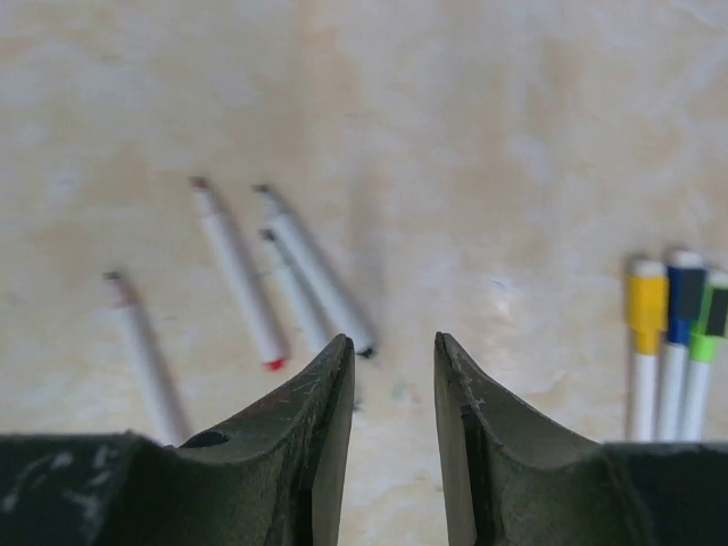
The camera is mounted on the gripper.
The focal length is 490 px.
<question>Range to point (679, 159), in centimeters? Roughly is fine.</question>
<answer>It's 20 centimeters away.</answer>
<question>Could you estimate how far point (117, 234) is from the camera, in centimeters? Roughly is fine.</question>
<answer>Looks like 22 centimeters.</answer>
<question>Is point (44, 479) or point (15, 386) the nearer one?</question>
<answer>Point (44, 479).</answer>
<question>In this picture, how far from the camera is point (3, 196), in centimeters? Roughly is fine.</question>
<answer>It's about 22 centimeters away.</answer>
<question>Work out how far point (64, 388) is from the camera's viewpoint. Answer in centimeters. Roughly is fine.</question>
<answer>23 centimeters or so.</answer>
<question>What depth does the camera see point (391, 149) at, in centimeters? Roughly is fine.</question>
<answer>I'd estimate 21 centimeters.</answer>
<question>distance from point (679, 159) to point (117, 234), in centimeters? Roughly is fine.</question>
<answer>Straight line: 25 centimeters.</answer>
